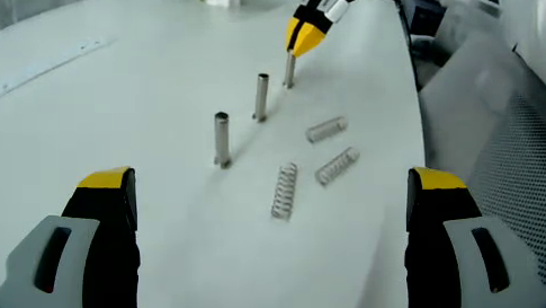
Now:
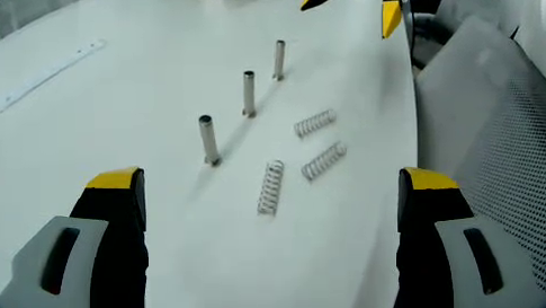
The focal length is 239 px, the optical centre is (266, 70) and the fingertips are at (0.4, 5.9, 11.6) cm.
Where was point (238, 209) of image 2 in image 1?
[249, 210]
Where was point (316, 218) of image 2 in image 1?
[330, 221]
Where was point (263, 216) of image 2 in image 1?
[276, 218]
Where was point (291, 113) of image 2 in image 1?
[301, 119]
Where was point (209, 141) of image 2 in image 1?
[223, 141]
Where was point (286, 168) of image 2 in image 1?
[299, 172]
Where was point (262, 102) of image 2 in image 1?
[272, 108]
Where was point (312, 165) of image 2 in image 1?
[325, 169]
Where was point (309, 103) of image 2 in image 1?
[319, 110]
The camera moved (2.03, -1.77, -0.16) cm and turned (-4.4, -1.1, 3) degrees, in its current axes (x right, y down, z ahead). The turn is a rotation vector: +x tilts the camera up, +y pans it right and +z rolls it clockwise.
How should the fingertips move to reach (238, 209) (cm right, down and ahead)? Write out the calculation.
In image 1: (249, 210)
Lens distortion: too large to triangulate
Estimated depth ≈ 17.9 cm
Right of the camera ≈ -2.4 cm
Down from the camera ≈ 11.8 cm
Offset = (right, down, depth) - fingertips = (-2.4, 11.8, 17.9) - (0.4, 5.9, 11.6) = (-2.8, 5.9, 6.3) cm
Is that point where the fingertips would close? no
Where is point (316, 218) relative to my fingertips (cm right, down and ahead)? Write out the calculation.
In image 1: (330, 221)
Lens distortion: too large to triangulate
Estimated depth ≈ 17.3 cm
Right of the camera ≈ 4.3 cm
Down from the camera ≈ 12.6 cm
Offset = (right, down, depth) - fingertips = (4.3, 12.6, 17.3) - (0.4, 5.9, 11.6) = (3.9, 6.7, 5.7) cm
Is that point where the fingertips would close? no
